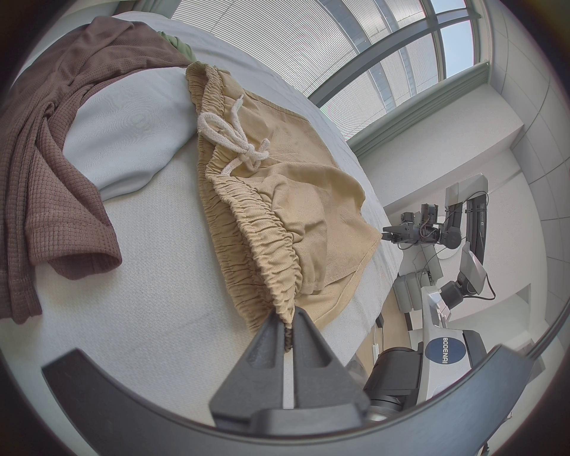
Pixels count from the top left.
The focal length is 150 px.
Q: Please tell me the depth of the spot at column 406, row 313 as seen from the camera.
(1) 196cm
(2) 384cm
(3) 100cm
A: 1
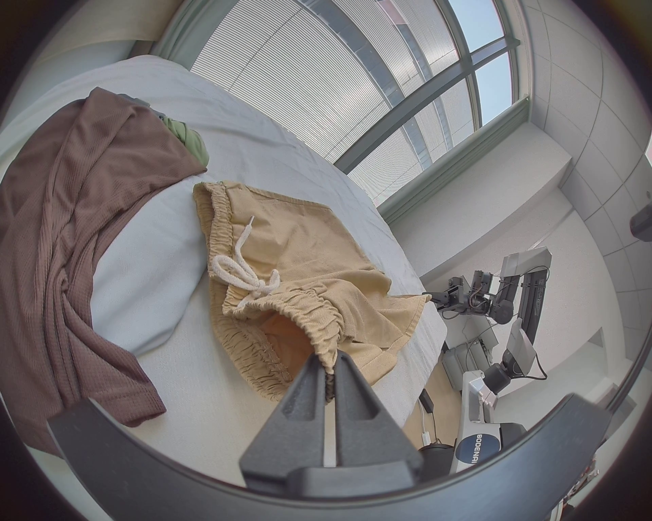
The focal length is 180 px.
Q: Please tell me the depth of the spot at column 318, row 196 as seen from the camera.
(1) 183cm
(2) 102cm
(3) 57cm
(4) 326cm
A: 3
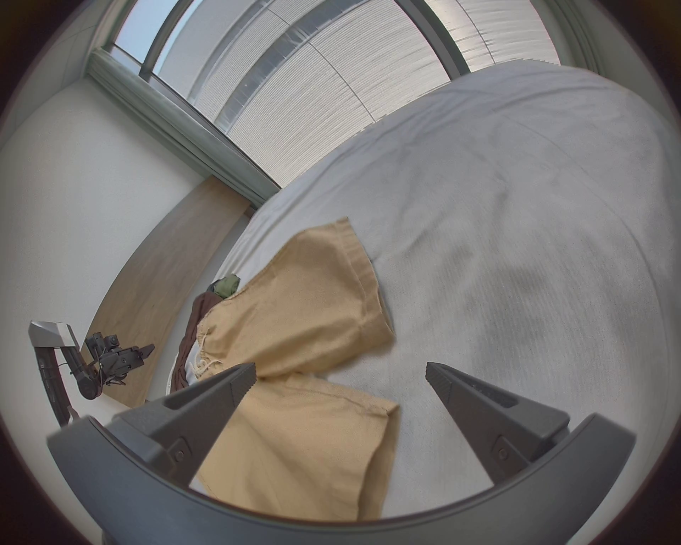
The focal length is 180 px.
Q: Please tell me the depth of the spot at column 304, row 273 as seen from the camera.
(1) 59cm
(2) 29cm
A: 2
